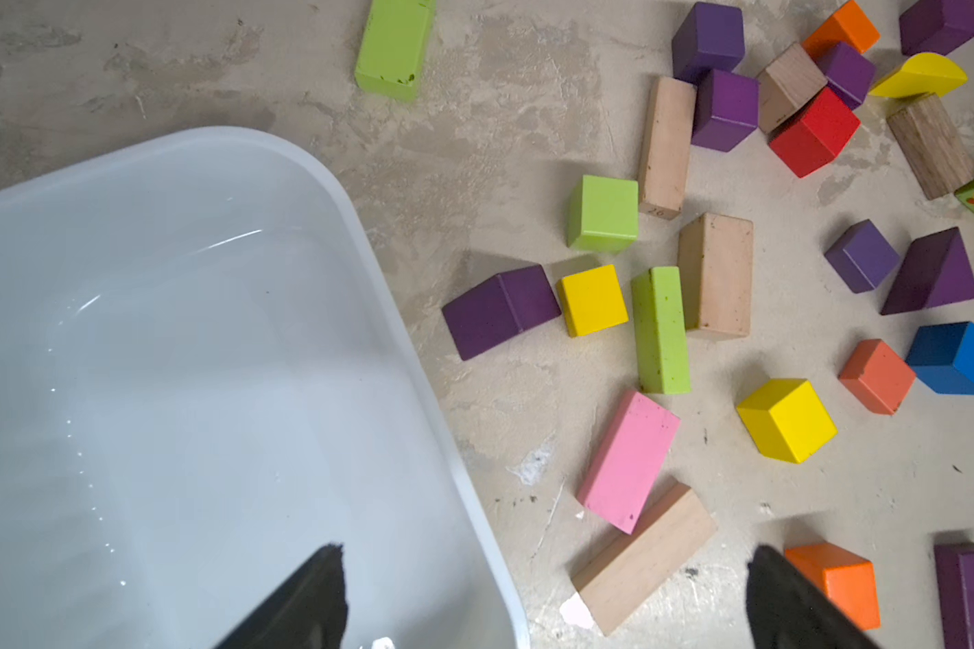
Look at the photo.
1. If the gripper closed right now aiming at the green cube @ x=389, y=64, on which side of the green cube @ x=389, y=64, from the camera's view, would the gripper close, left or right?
right
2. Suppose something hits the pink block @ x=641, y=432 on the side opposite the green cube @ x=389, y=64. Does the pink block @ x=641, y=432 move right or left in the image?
left
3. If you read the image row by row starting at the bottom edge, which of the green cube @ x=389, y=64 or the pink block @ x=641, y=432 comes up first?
the pink block
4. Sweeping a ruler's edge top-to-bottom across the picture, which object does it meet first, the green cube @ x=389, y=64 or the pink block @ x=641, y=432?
the green cube
